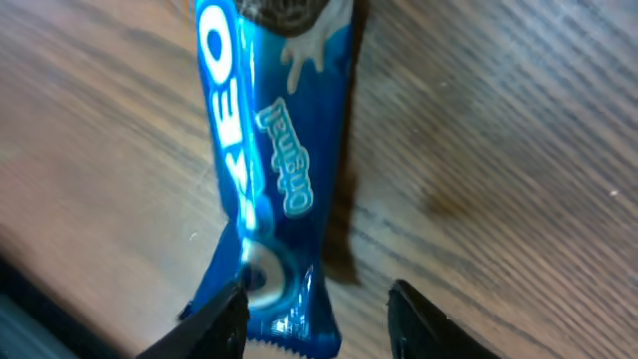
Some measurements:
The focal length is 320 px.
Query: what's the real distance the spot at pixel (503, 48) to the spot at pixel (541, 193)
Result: 1.9 inches
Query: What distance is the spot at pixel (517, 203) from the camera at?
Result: 4.2 inches
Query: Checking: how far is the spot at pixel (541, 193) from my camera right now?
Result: 4.1 inches
